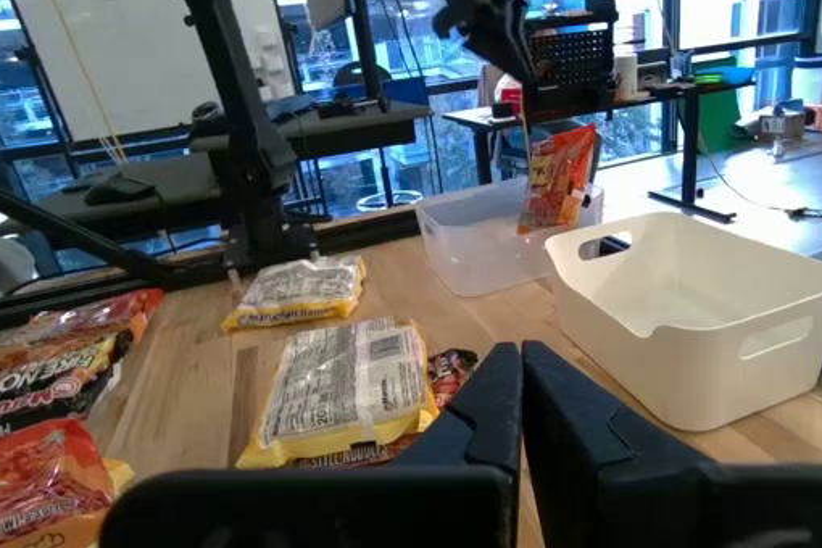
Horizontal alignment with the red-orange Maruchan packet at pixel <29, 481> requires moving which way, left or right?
left
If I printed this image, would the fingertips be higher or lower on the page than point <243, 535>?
higher
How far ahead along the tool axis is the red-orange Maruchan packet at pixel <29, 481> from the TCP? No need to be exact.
5 in
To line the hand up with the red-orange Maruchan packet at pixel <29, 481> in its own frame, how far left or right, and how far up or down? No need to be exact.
left: 9 in, down: 5 in
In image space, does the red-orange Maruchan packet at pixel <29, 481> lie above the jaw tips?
no
